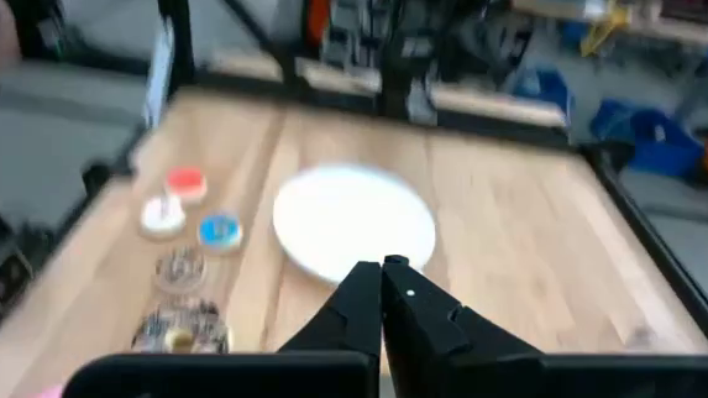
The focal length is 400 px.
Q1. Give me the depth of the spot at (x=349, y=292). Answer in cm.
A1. Approximately 8.1 cm.

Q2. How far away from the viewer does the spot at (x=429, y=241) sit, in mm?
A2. Approximately 469 mm.

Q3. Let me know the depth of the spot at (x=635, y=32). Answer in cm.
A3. It's roughly 203.8 cm from the lens.

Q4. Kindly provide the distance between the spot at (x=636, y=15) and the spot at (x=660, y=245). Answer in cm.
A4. About 214.3 cm apart.

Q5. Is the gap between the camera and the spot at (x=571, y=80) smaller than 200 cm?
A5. No.

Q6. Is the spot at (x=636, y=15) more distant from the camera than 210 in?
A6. No.

